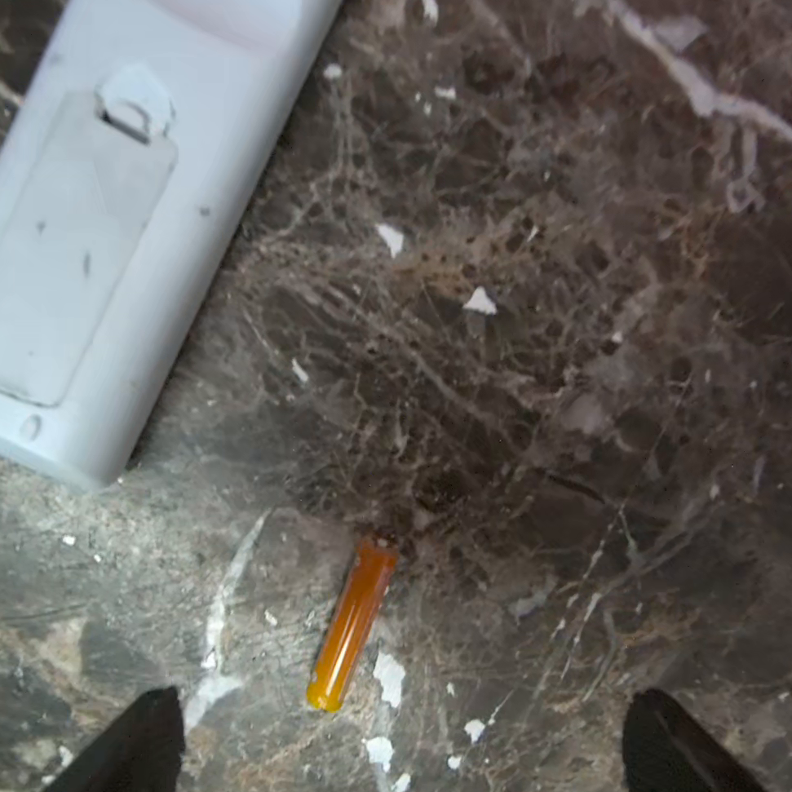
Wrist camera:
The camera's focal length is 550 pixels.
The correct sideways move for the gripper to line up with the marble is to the right.
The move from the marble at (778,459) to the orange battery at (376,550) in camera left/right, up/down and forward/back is 4 in left, 1 in down and 1 in back.
